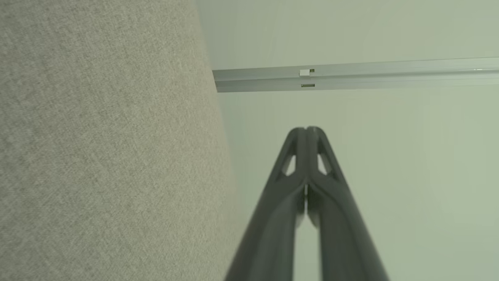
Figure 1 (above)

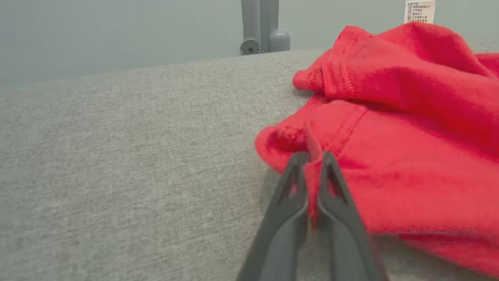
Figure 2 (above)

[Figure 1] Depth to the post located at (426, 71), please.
roughly 604 mm
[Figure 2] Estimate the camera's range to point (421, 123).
roughly 148 mm
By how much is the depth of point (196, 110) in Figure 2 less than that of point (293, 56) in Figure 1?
508 mm
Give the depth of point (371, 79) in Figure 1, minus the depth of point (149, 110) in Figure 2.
480 mm
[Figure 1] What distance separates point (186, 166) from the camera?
roughly 324 mm
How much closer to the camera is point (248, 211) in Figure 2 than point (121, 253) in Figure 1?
110 mm
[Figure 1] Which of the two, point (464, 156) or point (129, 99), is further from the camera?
point (464, 156)
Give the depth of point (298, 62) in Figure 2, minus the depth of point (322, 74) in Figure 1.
-469 mm
